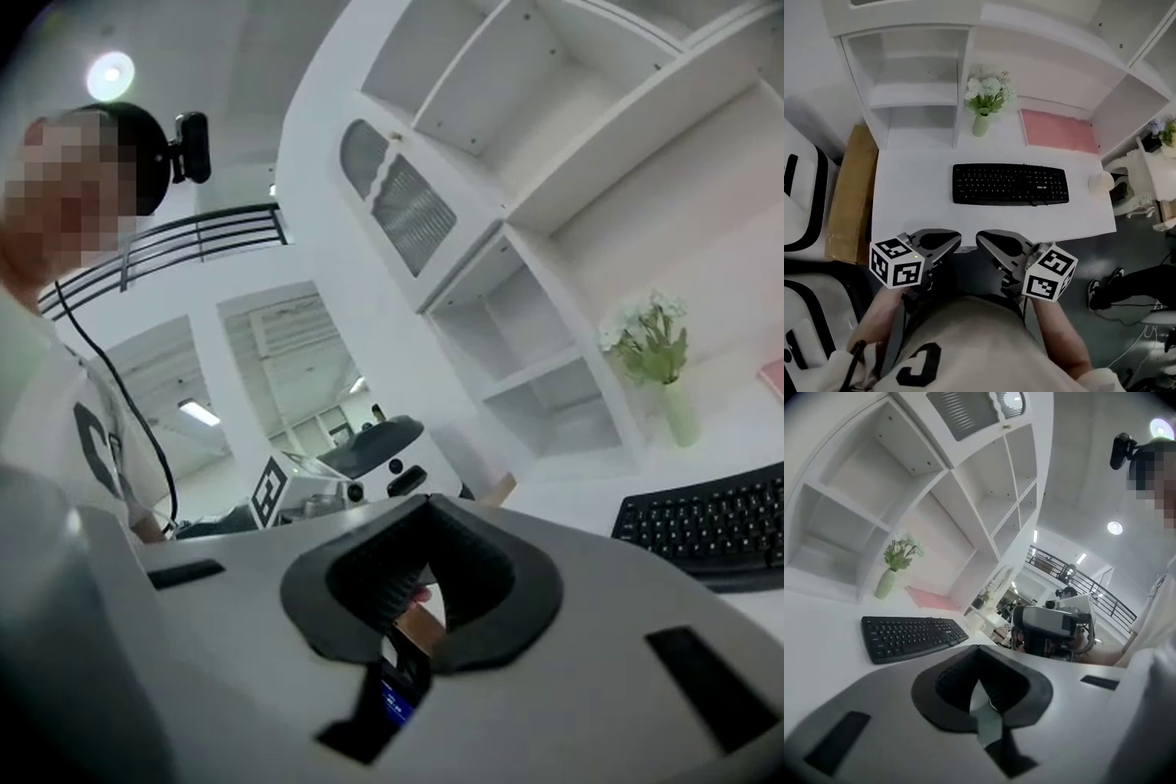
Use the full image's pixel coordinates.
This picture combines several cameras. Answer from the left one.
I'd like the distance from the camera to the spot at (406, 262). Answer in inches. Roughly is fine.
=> Close to 20in.
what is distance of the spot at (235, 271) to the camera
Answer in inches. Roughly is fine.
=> Maybe 62in.
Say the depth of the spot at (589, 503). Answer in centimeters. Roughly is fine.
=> That's 30cm.
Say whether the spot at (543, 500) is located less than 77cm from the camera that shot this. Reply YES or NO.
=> YES
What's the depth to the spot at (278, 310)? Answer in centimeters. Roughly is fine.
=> About 208cm from the camera.
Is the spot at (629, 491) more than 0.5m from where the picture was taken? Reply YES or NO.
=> NO
